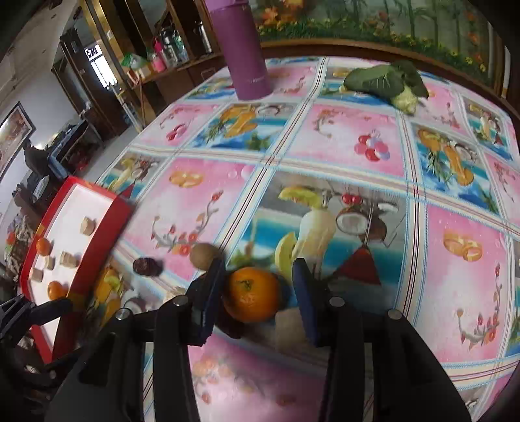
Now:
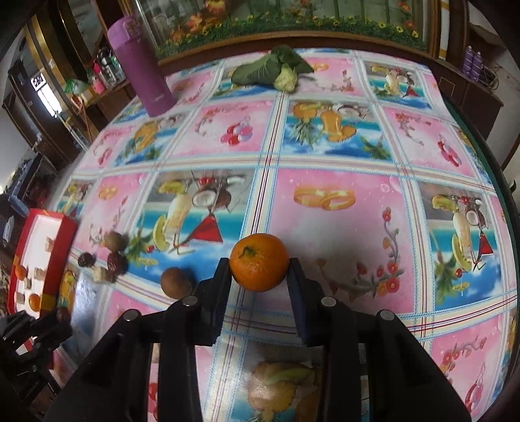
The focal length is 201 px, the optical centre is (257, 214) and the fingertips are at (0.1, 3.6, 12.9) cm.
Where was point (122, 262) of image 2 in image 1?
[223, 288]
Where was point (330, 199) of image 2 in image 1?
[467, 249]
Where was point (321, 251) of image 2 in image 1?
[461, 301]
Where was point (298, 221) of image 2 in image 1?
[448, 269]
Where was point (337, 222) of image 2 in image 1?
[472, 274]
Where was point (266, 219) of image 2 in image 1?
[422, 262]
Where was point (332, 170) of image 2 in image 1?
[467, 217]
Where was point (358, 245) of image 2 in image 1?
[481, 297]
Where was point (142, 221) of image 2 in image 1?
[252, 233]
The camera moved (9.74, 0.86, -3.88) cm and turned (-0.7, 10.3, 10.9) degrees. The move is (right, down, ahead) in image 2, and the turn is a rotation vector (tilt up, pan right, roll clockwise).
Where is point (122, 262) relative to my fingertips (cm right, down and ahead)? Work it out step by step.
In image 1: (223, 288)
Lens distortion: too large to triangulate
Depth ~ 16.1 cm
Right of the camera ~ -13.3 cm
Down from the camera ~ 4.7 cm
Offset = (right, down, depth) - fingertips = (-13.3, 4.7, 16.1) - (0.1, 3.6, 12.9) = (-13.4, 1.1, 3.2) cm
Is that point where the fingertips would close? no
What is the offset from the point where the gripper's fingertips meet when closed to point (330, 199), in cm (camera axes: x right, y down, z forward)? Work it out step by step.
In image 1: (467, 249)
Lens distortion: too large to triangulate
Depth ~ 16.3 cm
Right of the camera ~ 6.2 cm
Down from the camera ~ -1.3 cm
Offset = (right, down, depth) - fingertips = (6.2, -1.3, 16.3) - (0.1, 3.6, 12.9) = (6.1, -4.9, 3.4) cm
Is that point where the fingertips would close? no
